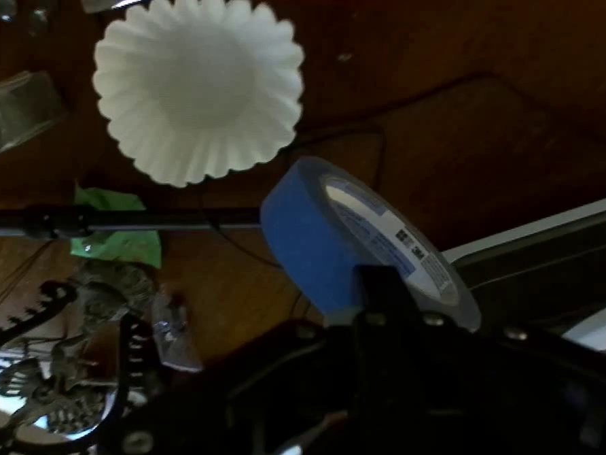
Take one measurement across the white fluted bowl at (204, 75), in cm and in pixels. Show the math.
True size ≈ 15.3 cm
Edges: (97, 93), (301, 93)
Apparent size = 301 - 97 = 204 px
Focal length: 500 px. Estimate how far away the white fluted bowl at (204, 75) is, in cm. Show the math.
Depth = focal length × true size / apparent size = 500 × 15.3 / 204 = 37.5 cm
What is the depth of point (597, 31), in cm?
37.8
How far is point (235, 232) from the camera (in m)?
0.49
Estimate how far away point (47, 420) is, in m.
0.39
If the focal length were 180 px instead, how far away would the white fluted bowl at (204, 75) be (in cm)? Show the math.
Depth = focal length × true size / apparent size = 180 × 15.3 / 204 = 13.5 cm
